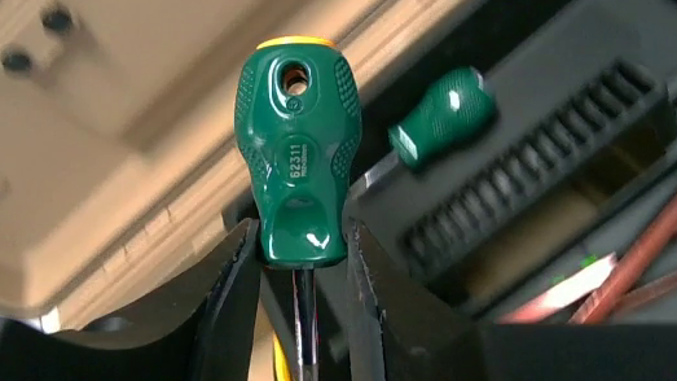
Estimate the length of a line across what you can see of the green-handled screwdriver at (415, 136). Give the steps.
Physical size ≈ 8.9 cm
Edges: (361, 176), (484, 88)
Size in pixels = √((484 - 361)² + (176 - 88)²) = 151 px
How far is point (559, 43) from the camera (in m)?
0.29
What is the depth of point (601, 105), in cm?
21.1
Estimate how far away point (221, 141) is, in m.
0.30
